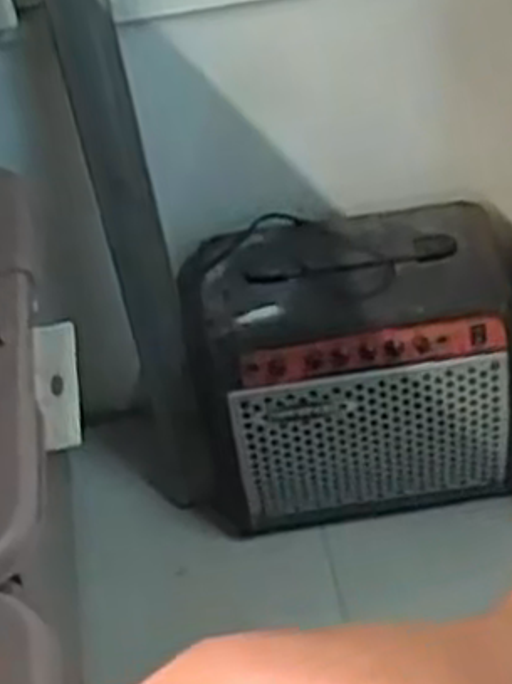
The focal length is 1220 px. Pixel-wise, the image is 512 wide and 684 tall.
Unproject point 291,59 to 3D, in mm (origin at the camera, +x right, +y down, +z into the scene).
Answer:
(33, -255, 1107)

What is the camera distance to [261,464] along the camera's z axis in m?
1.205

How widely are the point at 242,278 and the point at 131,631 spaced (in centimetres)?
40.1

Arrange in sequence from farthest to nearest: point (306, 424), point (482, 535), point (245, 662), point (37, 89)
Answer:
1. point (482, 535)
2. point (306, 424)
3. point (37, 89)
4. point (245, 662)

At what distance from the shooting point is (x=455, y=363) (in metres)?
1.158

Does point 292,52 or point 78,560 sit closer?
point 292,52

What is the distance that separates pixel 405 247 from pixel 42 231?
346mm

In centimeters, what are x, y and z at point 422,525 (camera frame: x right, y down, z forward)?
(17.9, 19.7, 129.9)

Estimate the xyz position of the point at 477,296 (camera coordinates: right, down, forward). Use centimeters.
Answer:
(21.0, -4.3, 114.4)

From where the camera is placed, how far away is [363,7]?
3.538 feet

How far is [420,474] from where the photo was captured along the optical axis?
1251 mm

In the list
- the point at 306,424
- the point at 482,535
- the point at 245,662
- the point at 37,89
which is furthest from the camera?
the point at 482,535

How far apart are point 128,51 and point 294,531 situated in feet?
1.749

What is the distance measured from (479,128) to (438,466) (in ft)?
1.130

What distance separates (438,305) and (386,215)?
13.9 centimetres

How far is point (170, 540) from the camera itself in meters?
1.281

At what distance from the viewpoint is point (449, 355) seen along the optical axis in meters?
1.154

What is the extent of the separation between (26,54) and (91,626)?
58.1cm

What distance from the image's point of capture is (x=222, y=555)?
1294 mm

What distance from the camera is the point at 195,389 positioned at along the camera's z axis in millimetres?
1177

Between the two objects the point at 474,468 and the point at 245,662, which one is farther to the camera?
the point at 474,468

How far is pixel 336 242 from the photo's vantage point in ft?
3.945

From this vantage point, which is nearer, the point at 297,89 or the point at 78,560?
the point at 297,89
